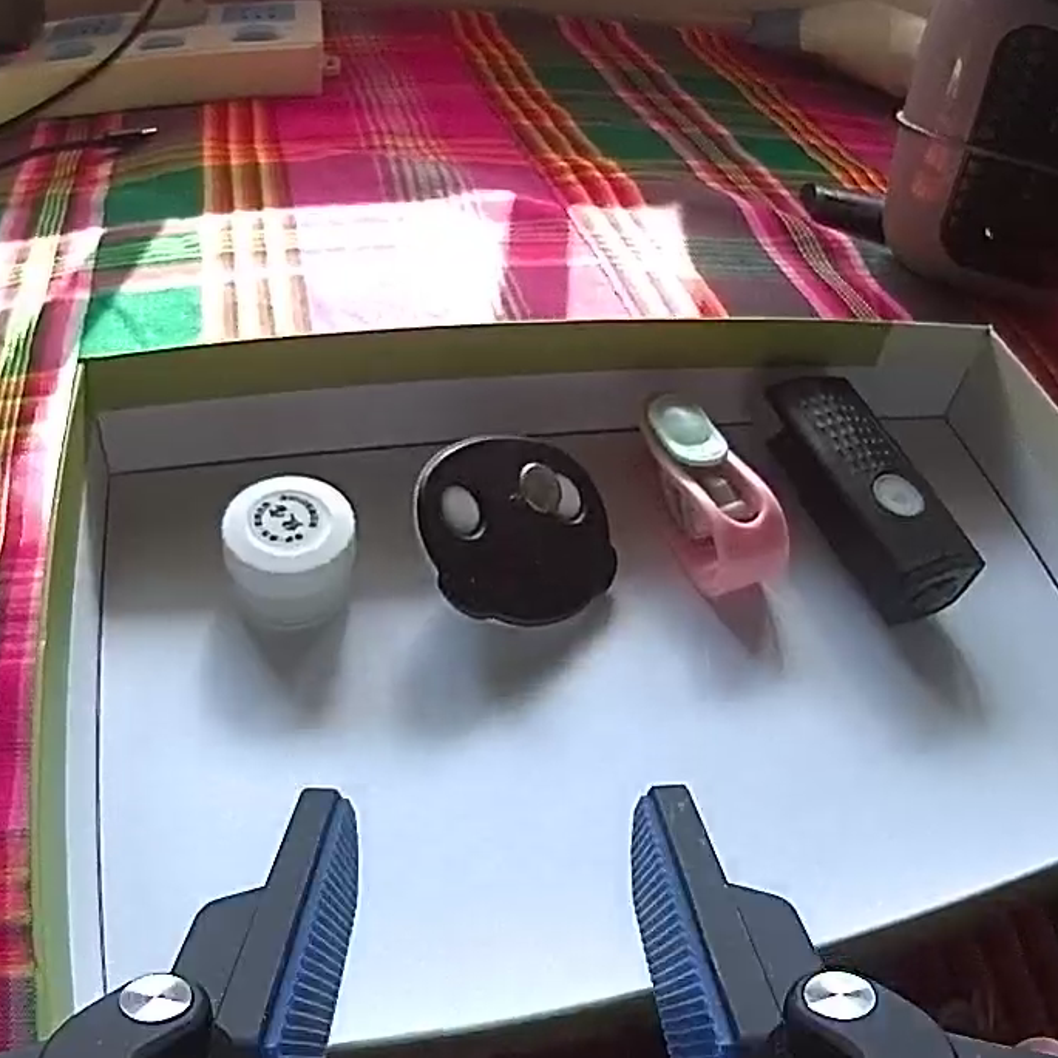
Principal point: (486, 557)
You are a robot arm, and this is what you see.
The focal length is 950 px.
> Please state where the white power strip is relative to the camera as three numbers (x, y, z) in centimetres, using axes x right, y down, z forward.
(-10.4, -22.3, 35.1)
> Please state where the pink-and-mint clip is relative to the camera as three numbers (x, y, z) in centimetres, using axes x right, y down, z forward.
(5.0, -1.1, 19.8)
